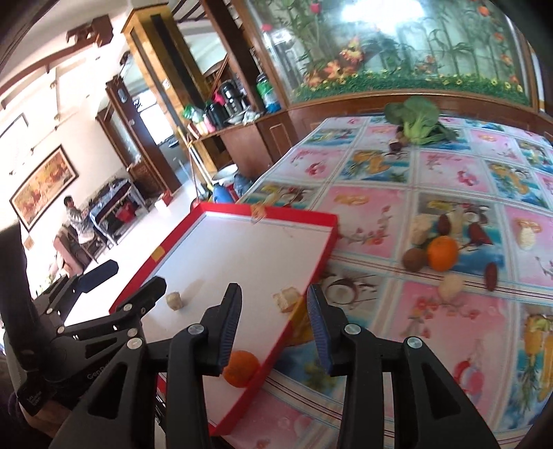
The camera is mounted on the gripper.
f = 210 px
Farther one, point 338,162 or point 241,205?
Point 338,162 is the more distant one.
whether point 358,166 is farther from the viewer than point 102,261
nope
Of point 113,172 and point 174,215, which one is farther from the camera?
Point 113,172, by depth.
